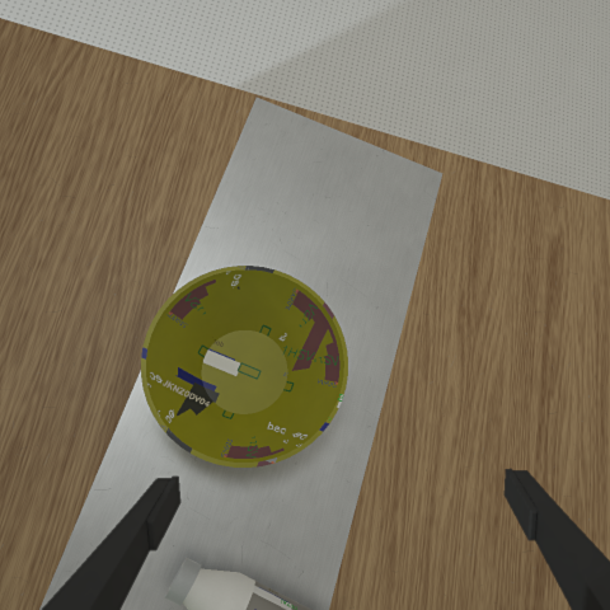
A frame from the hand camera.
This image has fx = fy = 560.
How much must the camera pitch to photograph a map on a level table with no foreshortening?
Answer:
19 degrees
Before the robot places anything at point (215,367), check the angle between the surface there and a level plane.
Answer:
0 degrees
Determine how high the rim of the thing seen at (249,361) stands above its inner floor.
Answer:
4.7cm
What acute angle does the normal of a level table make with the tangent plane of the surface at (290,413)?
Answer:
42 degrees
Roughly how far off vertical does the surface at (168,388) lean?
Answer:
40 degrees
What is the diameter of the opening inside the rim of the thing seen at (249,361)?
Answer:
15.6cm
